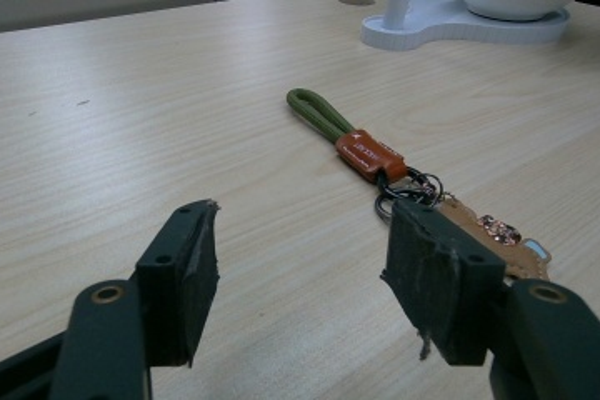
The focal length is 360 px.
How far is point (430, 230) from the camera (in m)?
0.08
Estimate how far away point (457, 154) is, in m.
0.21
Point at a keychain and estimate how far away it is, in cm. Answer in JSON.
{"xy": [402, 182], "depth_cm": 18.5}
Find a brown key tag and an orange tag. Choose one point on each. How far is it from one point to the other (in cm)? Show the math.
Brown key tag: pixel (524, 254), depth: about 15.0 cm
Orange tag: pixel (367, 154), depth: about 19.3 cm
Offset across the image: about 7.2 cm
Depth offset = 19.3 - 15.0 = 4.3 cm
Total distance = sqrt(offset across the image^2 + depth offset^2) = sqrt(7.2^2 + 4.3^2) = 8.4 cm
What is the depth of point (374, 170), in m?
0.19
